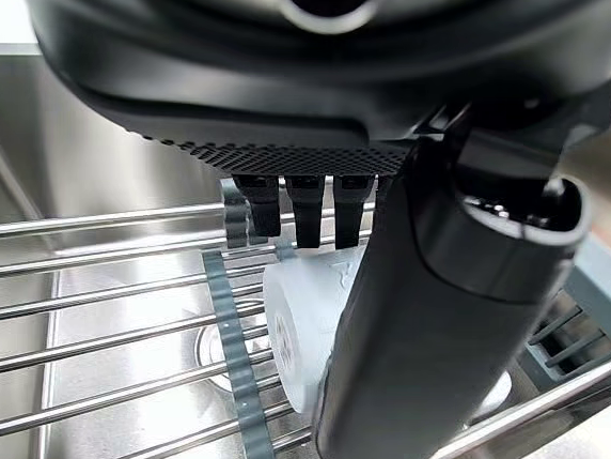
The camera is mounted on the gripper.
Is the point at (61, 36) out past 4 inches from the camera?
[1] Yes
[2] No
2
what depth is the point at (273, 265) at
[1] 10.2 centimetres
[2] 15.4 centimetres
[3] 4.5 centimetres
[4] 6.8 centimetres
2
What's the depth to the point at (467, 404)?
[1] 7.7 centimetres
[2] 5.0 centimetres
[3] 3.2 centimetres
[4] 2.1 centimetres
1
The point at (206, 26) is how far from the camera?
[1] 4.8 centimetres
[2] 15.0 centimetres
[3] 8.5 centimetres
1
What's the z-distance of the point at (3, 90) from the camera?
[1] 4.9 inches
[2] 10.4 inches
2
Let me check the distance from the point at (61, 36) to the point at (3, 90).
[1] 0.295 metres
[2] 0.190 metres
1
